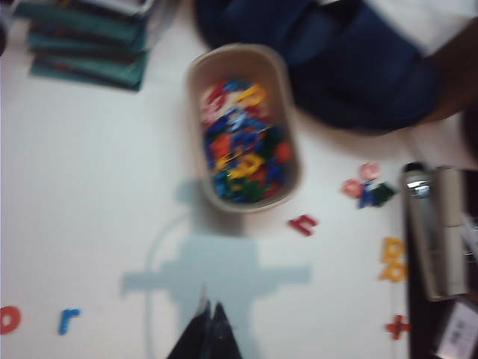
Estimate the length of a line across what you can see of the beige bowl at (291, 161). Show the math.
True span ~ 19.5 cm
Edge pixels: (228, 45), (255, 211)
Apparent span = sqrt((255 - 228)**2 + (211 - 45)**2) = 168 px
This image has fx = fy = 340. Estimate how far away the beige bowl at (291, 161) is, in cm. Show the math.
Depth = focal length * true span / apparent span = 340 * 19.5 / 168 = 39.5 cm
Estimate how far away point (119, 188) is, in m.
0.394
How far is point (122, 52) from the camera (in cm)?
41.4
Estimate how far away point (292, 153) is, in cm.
39.4
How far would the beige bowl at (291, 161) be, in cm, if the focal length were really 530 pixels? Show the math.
Depth = focal length * true span / apparent span = 530 * 19.5 / 168 = 61.5 cm
